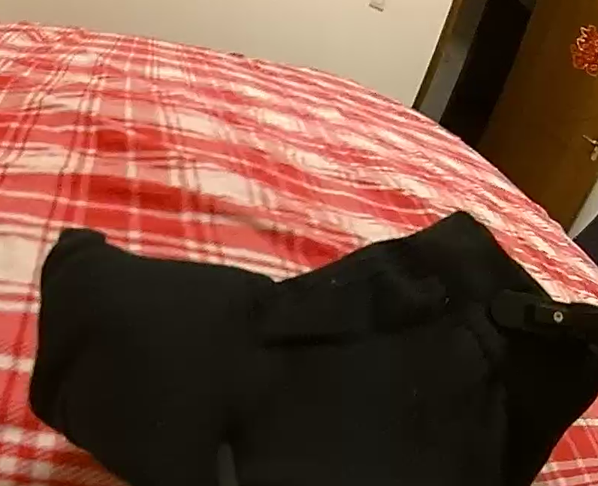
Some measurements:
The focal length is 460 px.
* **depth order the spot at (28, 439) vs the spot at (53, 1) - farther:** spot at (53, 1)
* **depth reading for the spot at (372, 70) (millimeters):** 2462
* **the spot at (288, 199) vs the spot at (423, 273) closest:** spot at (423, 273)
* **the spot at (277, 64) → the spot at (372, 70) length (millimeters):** 1202
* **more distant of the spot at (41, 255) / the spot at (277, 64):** spot at (277, 64)
